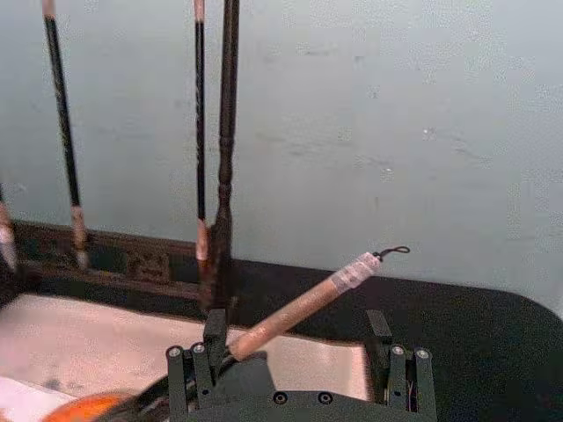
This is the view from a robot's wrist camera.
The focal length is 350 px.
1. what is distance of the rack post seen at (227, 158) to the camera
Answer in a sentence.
Seen from the camera, the rack post seen at (227, 158) lies at a depth of 29.1 cm.
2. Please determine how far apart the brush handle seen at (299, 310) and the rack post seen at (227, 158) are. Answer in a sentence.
The brush handle seen at (299, 310) and the rack post seen at (227, 158) are 13.9 cm apart.
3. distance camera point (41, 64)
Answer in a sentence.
The distance from the camera to point (41, 64) is 46.9 cm.
